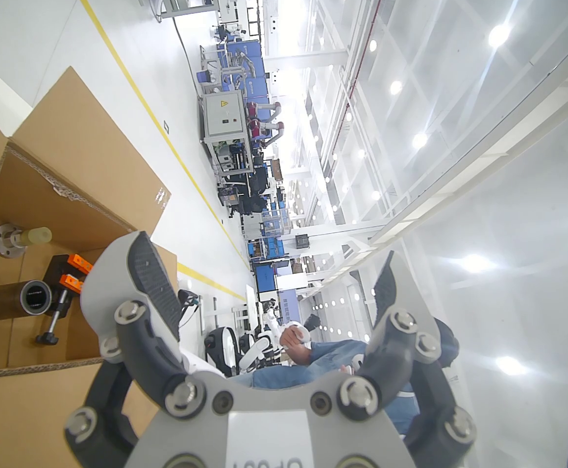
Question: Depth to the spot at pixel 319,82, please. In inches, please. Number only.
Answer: 239.6

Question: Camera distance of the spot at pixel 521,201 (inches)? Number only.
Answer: 91.0

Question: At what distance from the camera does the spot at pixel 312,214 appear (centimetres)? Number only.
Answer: 662.7

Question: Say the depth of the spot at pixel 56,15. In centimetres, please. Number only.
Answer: 114.1

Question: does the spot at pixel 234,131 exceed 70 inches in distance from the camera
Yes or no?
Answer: yes

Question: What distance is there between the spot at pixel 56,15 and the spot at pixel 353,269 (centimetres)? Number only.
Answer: 649.1

